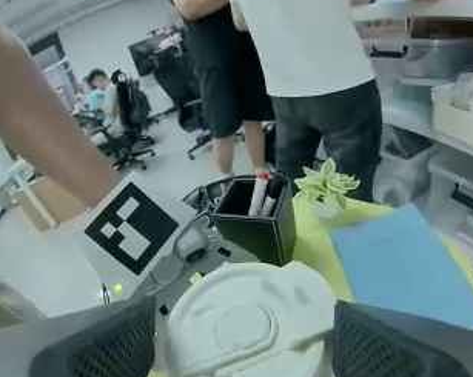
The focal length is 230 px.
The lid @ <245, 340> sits 3.7 inches from the camera.
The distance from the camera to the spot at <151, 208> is 6.8 inches.
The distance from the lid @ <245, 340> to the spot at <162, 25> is 203.8 inches.
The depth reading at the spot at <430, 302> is 8.5 inches.
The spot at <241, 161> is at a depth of 84.4 inches.
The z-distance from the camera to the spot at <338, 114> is 24.5 inches.
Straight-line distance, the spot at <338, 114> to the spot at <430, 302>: 21.3 inches.
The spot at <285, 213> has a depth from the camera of 11.7 inches.
